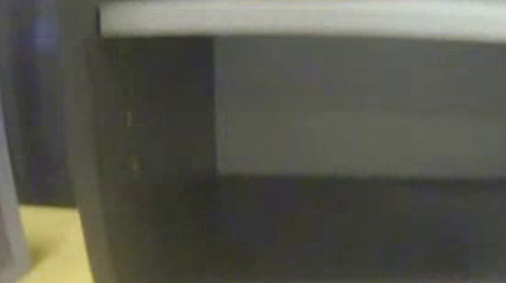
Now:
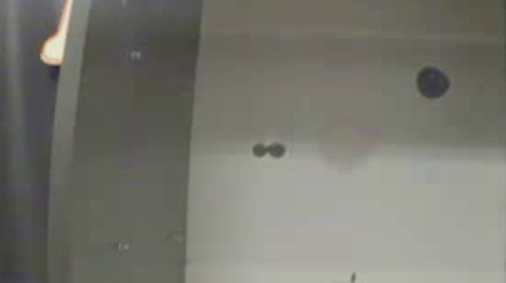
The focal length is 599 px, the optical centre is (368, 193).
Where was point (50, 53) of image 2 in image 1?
out of view
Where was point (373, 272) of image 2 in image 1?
out of view
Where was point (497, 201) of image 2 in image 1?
out of view
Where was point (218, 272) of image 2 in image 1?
out of view
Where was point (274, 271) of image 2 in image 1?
out of view
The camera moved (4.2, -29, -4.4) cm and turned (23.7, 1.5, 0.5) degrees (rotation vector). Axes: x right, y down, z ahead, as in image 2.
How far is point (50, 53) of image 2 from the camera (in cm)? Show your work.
In image 1: out of view, so can't triangulate
Depth by eye ≈ 93.8 cm
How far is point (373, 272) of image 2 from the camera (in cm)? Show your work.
In image 1: out of view, so can't triangulate
Depth by eye ≈ 63.1 cm
